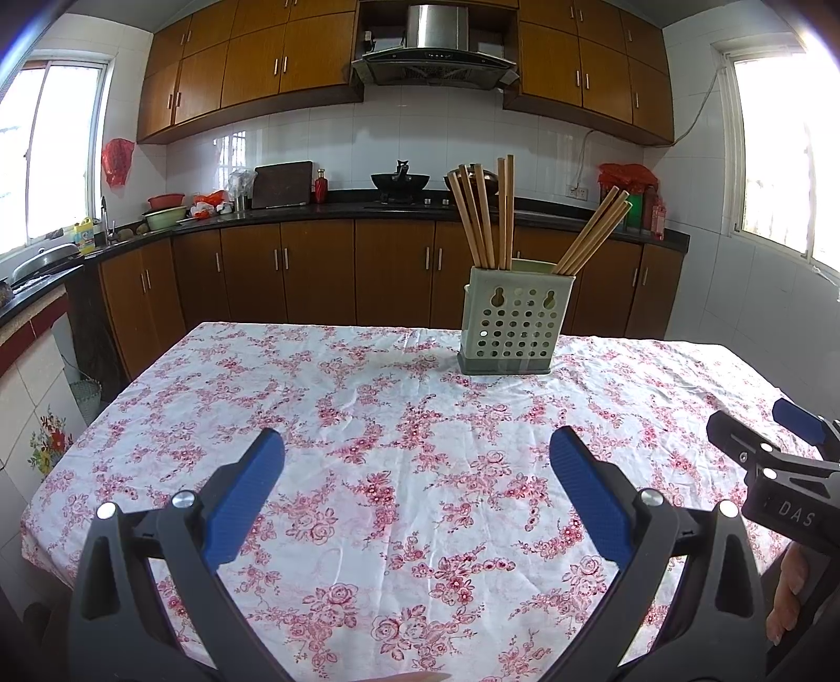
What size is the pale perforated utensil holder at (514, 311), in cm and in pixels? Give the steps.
Physical size ≈ 15.4 cm
Opposite edges: (509, 373), (522, 259)
Size in the image = √((522 − 509)² + (373 − 259)²) = 115 px
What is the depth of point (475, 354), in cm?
40.9
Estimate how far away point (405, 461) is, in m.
0.28
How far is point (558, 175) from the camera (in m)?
1.78
